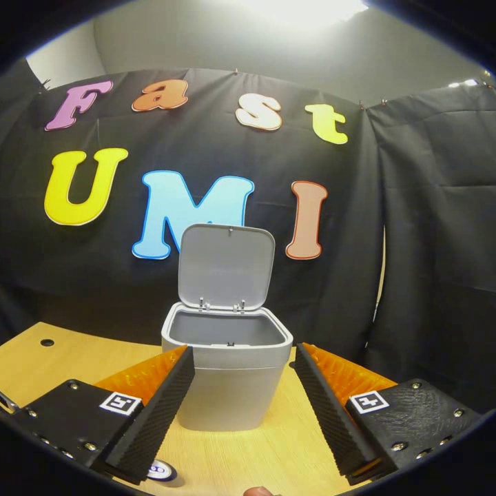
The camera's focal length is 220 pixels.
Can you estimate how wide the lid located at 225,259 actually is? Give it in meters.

0.199 meters

